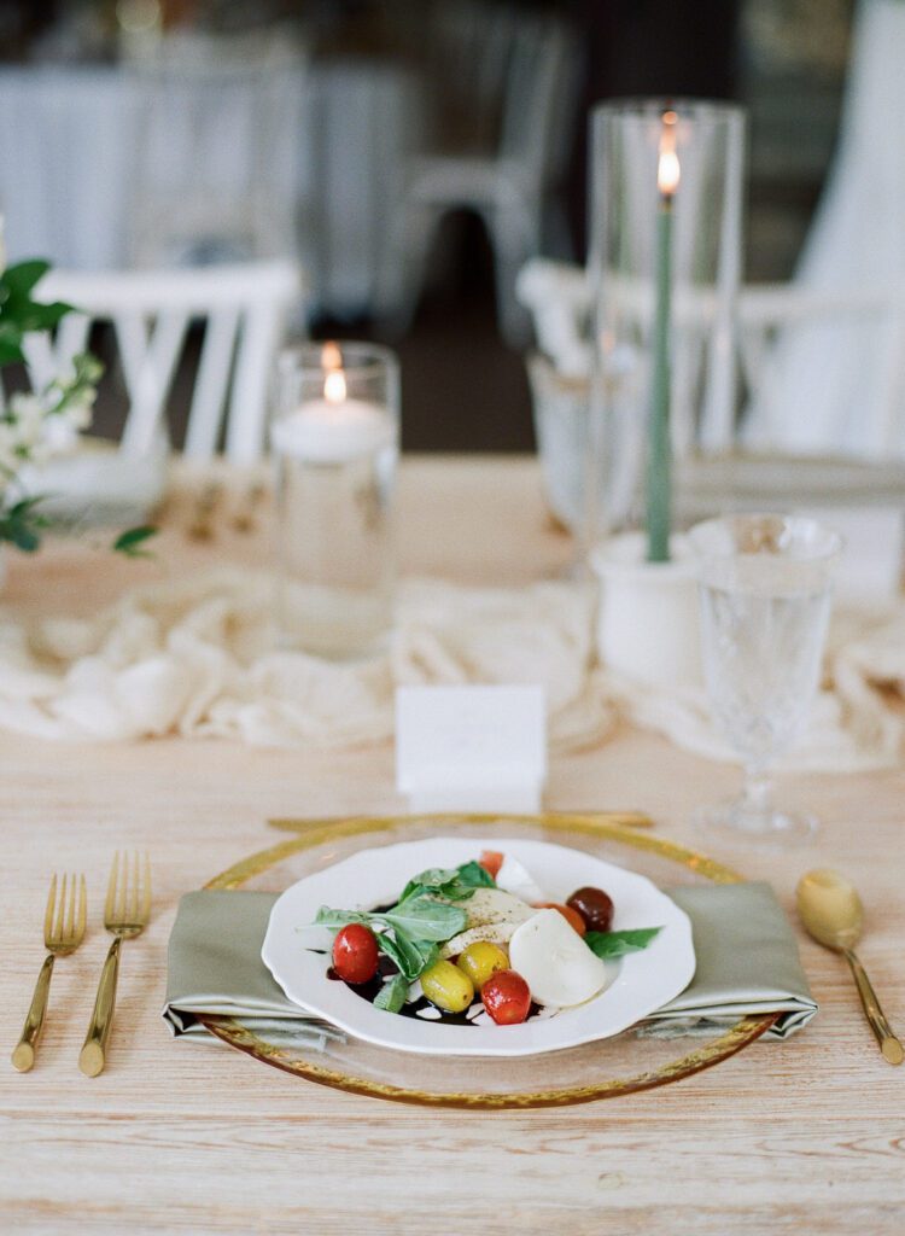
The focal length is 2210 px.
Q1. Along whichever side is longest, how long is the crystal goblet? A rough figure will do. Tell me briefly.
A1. I'd put the crystal goblet at 21 cm.

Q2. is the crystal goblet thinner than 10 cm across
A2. Yes

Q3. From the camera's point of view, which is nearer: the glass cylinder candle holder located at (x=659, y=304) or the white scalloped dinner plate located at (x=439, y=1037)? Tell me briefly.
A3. That's the white scalloped dinner plate.

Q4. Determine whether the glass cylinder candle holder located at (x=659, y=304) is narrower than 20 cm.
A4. Yes

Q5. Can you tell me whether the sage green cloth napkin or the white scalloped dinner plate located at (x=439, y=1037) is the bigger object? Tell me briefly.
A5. my pick is the sage green cloth napkin

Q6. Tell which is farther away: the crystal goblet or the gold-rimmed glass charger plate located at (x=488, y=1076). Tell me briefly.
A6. The crystal goblet is the more distant one.

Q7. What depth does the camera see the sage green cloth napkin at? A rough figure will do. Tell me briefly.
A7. 119 cm from the camera.

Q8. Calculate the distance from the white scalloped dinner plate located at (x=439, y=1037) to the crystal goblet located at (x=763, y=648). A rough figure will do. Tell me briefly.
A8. Estimated: 38 cm.

